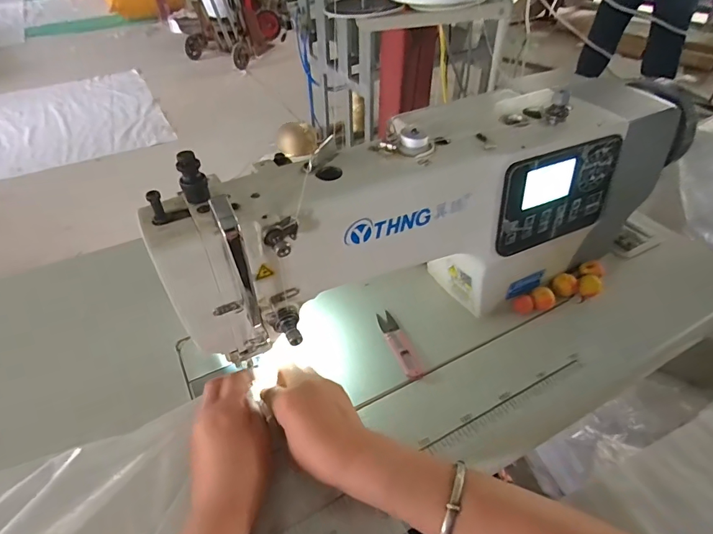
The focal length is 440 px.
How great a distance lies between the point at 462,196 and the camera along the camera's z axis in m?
0.39

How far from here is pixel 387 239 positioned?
1.239 feet

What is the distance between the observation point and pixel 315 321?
21.29 inches

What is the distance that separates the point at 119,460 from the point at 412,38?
37.92 inches

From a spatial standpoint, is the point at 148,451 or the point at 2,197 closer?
the point at 148,451

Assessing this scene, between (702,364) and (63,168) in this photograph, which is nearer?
(702,364)

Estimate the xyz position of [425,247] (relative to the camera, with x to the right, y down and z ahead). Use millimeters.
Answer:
(63, -18, 400)

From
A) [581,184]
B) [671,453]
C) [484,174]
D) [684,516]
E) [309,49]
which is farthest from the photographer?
[309,49]

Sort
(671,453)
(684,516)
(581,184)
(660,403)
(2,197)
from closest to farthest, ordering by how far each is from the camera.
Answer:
1. (581,184)
2. (684,516)
3. (671,453)
4. (660,403)
5. (2,197)

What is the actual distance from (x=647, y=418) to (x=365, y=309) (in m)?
0.73

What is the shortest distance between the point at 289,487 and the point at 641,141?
54.2 centimetres

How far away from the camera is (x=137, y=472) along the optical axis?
381 millimetres

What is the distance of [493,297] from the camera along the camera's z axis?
1.665 feet

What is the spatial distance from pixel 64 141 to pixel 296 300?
248.7 centimetres

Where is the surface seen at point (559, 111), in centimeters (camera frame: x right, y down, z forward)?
(19.1, -14.7, 41.1)

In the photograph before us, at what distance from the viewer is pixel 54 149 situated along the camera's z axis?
2.22 metres

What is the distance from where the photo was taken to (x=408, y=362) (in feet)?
1.57

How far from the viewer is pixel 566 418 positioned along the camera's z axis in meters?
0.49

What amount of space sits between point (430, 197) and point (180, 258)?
209 millimetres

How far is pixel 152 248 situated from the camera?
0.984 feet

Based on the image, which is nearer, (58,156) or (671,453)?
(671,453)

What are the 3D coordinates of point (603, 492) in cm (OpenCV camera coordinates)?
(36.5, 33.3, 64.4)

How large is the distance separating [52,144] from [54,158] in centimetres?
14.0
